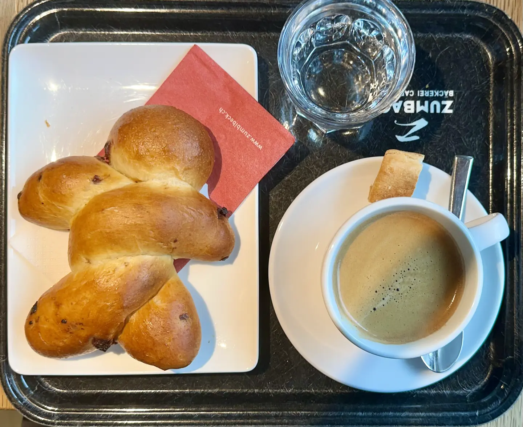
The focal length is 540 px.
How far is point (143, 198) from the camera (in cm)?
31.1
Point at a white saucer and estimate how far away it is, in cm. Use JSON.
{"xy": [306, 272], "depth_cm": 34.4}
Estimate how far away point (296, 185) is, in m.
0.38
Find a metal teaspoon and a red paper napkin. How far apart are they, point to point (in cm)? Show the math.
Metal teaspoon: at (454, 207), depth ≈ 34.1 cm
Red paper napkin: at (226, 127), depth ≈ 35.8 cm
Difference across the image ≈ 15.5 cm
Depth difference = 35.8 − 34.1 = 1.7 cm
Total distance = √(difference across the image² + depth difference²) = √(15.5² + 1.7²) = 15.6 cm
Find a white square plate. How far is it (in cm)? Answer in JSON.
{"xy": [80, 127], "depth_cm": 35.8}
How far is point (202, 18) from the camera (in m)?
0.38
